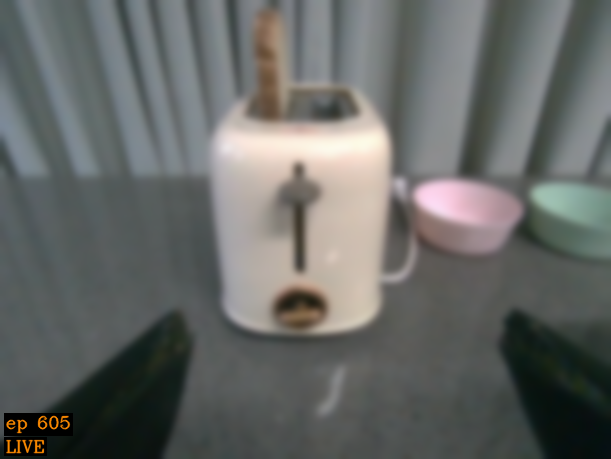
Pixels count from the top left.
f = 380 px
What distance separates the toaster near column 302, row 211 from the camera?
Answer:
approx. 232mm
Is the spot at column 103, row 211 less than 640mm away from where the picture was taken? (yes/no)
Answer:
yes
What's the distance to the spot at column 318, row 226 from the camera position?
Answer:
approx. 242mm
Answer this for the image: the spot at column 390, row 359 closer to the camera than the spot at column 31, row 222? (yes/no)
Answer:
yes
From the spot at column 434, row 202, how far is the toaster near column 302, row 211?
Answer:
approx. 297mm
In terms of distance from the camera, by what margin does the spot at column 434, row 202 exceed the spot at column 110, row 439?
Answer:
approx. 412mm
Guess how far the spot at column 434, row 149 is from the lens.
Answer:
approx. 595mm
